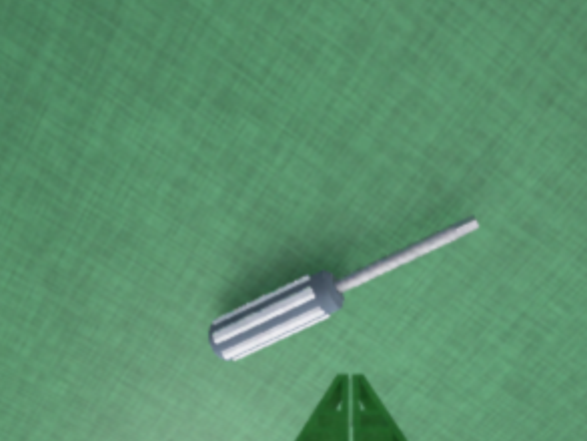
Query: Find the distance between pixel (317, 237) and the camera. Give it in inches. Reply in plain English.
Result: 10.1 in from the camera.
Query: Of pixel (99, 259) and pixel (571, 23), which is a longer way from the camera? Reply in plain English.
Result: I think pixel (99, 259).
Query: What depth does the camera see the screwdriver at (311, 299) at? Give it in inches. Reply in plain English.
Result: 9.6 in.
